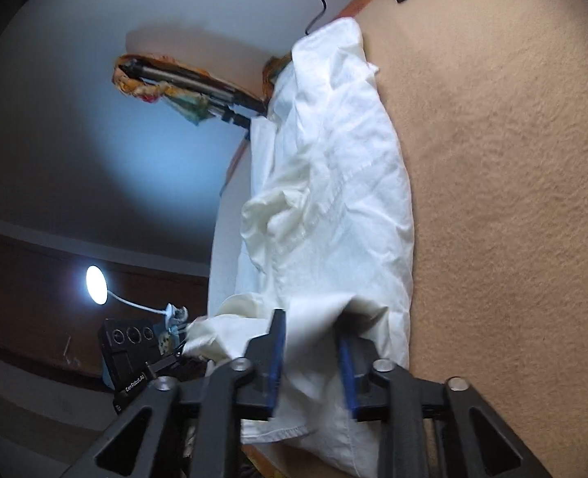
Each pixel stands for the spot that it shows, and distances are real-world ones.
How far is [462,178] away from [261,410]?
12.2cm

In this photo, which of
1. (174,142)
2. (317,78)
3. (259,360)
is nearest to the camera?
(259,360)

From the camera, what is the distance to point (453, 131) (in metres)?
0.102

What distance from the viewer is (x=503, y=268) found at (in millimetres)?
72

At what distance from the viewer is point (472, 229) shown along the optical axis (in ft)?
0.287

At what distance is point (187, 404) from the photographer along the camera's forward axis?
0.200 ft

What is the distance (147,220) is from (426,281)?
4.072ft

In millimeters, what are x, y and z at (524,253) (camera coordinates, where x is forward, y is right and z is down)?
(65, 86, 4)

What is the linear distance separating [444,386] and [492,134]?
107 millimetres

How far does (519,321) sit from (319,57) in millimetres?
258

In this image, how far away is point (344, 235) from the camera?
0.137m

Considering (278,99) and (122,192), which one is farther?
(122,192)

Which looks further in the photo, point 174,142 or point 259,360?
point 174,142

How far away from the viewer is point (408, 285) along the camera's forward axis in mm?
111

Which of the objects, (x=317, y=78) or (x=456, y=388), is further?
(x=317, y=78)

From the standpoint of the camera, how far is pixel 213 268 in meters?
0.564

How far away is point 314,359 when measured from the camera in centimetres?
11.5

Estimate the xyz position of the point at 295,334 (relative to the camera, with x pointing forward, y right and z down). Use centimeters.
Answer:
(10.8, 0.0, 4.3)

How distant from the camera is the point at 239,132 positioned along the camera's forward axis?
577 millimetres

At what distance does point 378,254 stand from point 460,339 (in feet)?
0.185

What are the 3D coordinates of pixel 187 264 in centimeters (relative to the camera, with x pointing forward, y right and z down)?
(171.6, -77.2, 18.1)

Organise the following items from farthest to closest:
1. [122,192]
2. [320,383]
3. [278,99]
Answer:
[122,192] → [278,99] → [320,383]

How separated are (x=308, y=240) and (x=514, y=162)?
12.9 cm
